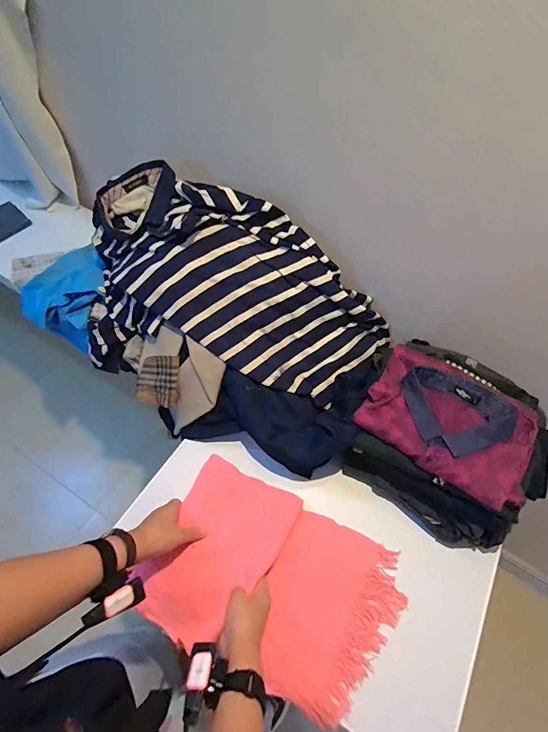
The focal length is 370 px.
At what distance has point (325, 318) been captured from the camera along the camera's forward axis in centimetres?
74.3

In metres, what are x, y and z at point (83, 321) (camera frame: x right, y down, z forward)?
(-0.412, -0.096, 0.813)

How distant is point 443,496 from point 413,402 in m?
0.158

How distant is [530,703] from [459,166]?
1471mm

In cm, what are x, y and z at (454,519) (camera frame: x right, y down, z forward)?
(30.6, 26.0, 63.7)

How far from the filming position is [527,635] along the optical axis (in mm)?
1174

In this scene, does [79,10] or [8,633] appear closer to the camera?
[8,633]

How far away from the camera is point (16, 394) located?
1.563 m

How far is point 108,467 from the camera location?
137.4 cm

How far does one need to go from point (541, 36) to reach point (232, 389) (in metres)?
0.729

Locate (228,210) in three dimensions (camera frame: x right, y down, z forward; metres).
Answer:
(-0.085, -0.286, 0.689)

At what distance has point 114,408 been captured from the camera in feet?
4.737

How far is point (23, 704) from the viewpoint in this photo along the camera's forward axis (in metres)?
0.302

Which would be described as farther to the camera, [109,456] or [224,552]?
[109,456]

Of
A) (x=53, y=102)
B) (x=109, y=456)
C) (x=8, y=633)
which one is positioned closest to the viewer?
(x=8, y=633)

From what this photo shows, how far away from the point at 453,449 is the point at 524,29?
636mm

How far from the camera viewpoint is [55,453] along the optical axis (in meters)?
1.406

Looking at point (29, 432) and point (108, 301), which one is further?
point (29, 432)

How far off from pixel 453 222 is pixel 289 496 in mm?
603

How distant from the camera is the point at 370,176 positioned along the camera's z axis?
67.1 centimetres

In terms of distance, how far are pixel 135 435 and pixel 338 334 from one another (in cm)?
96.6

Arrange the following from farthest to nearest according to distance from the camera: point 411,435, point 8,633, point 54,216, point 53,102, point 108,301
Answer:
1. point 54,216
2. point 53,102
3. point 108,301
4. point 411,435
5. point 8,633

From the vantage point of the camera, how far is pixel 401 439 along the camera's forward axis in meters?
0.611
